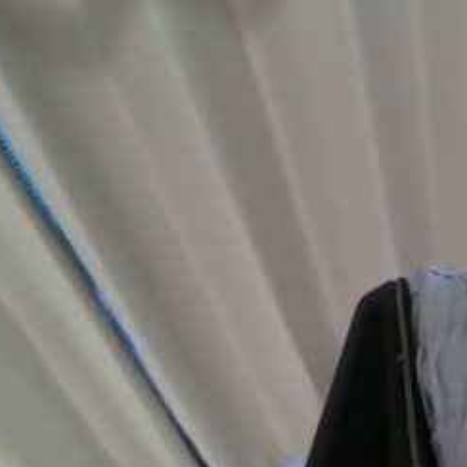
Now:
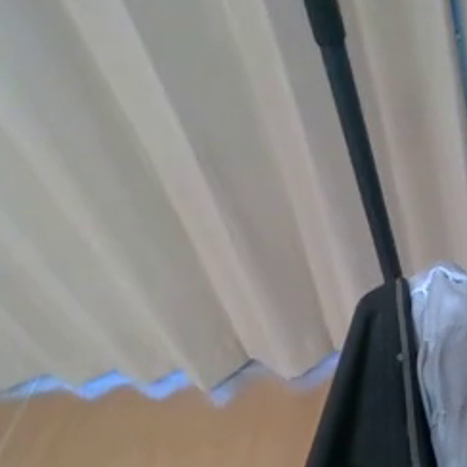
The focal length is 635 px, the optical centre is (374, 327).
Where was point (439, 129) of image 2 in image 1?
[83, 338]
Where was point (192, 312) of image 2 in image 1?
out of view
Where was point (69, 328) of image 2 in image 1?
out of view
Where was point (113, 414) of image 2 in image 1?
out of view
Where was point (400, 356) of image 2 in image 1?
on the gripper
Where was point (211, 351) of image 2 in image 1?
out of view
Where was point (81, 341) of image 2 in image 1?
out of view
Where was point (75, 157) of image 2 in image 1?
out of view
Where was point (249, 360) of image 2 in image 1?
out of view
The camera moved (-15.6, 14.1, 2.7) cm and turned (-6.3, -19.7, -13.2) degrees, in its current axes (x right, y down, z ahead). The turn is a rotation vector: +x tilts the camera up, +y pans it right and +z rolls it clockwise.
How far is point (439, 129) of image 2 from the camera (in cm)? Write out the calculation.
Same point in image 1: (83, 338)
Lens distortion: small
With the camera's turn undone = (83, 338) rotated by (6.3, 19.7, 13.2) degrees = (329, 232)
Parallax in x = 329 - 439 = -110 px
Pixels from centre = 329 - 374 = -45 px
Depth = (focal length * move right - pixels from centre * move ahead) / parallax = (635 * (-15.6) - (-45) * 2.7) / (-110) = (-9906 - (-121.5)) / (-110) = -9784.5 / (-110) = 89.0 cm
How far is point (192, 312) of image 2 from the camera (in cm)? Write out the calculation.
Same point in image 1: out of view, so can't triangulate
Depth by eye ≈ 122.2 cm
